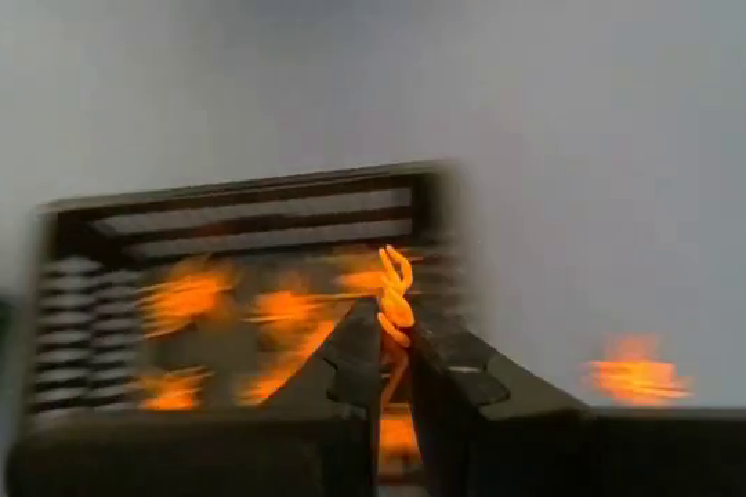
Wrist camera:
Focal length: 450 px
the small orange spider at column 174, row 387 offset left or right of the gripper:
left by 3.3 in
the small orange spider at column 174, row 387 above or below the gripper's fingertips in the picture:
below
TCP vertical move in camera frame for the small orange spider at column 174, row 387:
down
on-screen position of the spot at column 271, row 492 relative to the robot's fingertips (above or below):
below
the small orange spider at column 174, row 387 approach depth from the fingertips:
2.4 in
